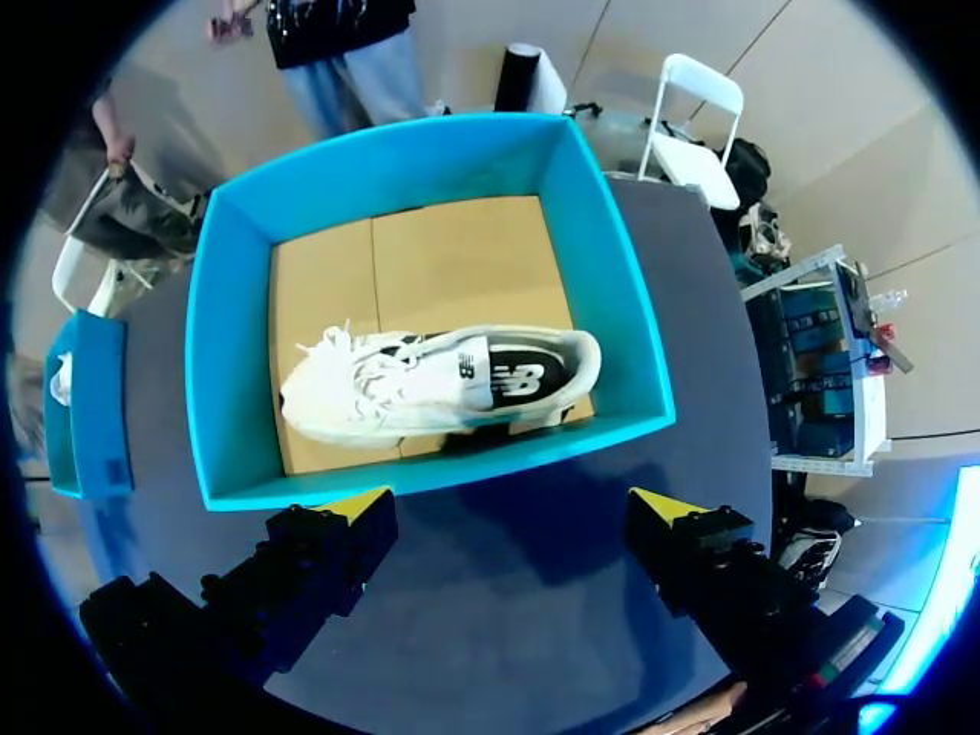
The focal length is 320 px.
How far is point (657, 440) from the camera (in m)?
0.361
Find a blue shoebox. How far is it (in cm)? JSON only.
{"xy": [400, 167], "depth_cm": 26.6}
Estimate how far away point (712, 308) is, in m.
0.403
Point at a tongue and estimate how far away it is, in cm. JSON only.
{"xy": [450, 375], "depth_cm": 22.7}
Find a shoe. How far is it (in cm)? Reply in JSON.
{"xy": [372, 391], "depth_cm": 23.3}
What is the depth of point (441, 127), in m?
0.226
